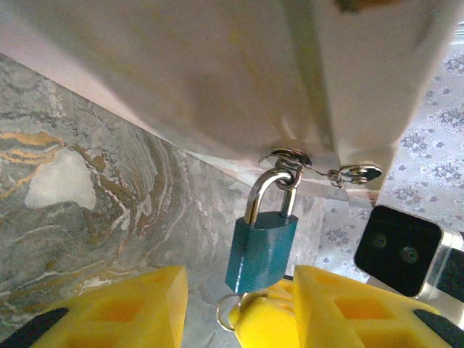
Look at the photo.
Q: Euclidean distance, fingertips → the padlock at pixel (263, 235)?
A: 17 mm
